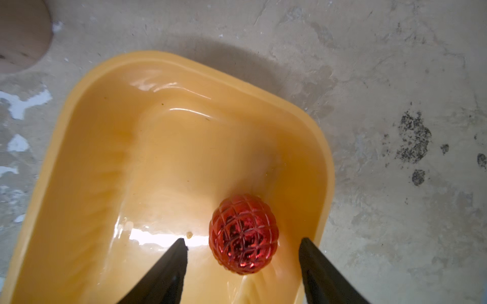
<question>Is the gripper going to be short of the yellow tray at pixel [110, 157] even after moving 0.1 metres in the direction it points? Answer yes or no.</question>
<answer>no</answer>
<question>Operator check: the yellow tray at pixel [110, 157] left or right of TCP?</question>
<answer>Left, as far as I can tell.</answer>
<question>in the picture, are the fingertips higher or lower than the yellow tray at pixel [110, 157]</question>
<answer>The fingertips are lower in the picture.</answer>
